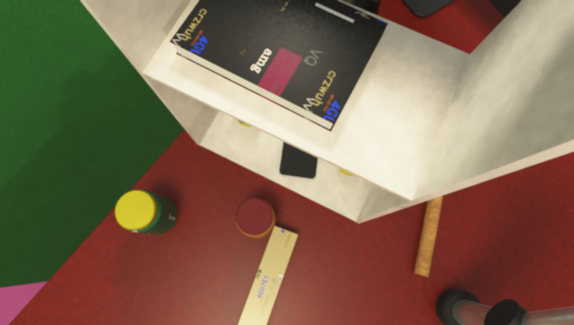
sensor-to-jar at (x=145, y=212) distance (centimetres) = 51.7
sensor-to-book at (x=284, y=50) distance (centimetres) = 37.1
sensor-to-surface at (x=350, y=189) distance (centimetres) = 63.8
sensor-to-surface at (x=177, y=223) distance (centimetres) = 62.5
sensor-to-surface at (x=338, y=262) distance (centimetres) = 61.1
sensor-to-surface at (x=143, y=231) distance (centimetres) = 52.9
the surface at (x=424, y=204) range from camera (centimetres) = 64.0
